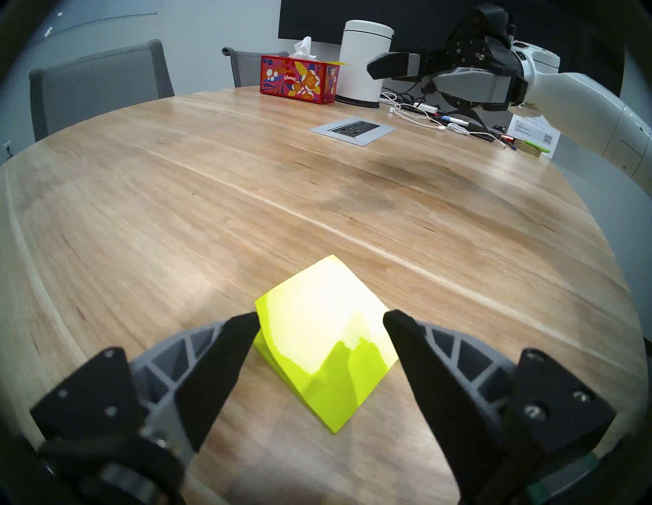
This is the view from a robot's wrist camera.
Quick one: the spot at pixel (163, 176) nearer the lens than the power socket plate at (351, 129)? Answer: Yep.
From where this photo was taken, how far away is the spot at pixel (461, 330)? Answer in cm. Roughly is fine. Use a full sentence. Answer: In this image, the depth of the spot at pixel (461, 330) is roughly 17 cm.
The spot at pixel (190, 46) — depth? Answer in cm. Roughly is fine. Use a full sentence. Answer: Looking through the camera, the spot at pixel (190, 46) is about 153 cm away.
How far is the spot at pixel (461, 330) to the power socket plate at (351, 129)? Answer in cm. Roughly is fine. Use a full sentence. Answer: From the spot at pixel (461, 330) to the power socket plate at (351, 129) it is 48 cm.
Tell me the distance from the viewpoint to the spot at pixel (281, 36). Answer in cm. Roughly is fine. Use a full sentence. Answer: The distance from the camera to the spot at pixel (281, 36) is 119 cm.
What depth would a depth sensor at the camera report for the spot at pixel (527, 372)? Answer in cm. Roughly is fine. Use a full sentence. Answer: The spot at pixel (527, 372) is at a depth of 6 cm.
Out of the spot at pixel (533, 429) and the spot at pixel (174, 364), which one is the farther away? Use a full sentence. Answer: Given the spot at pixel (533, 429) and the spot at pixel (174, 364), the farther one from the lens is the spot at pixel (174, 364).
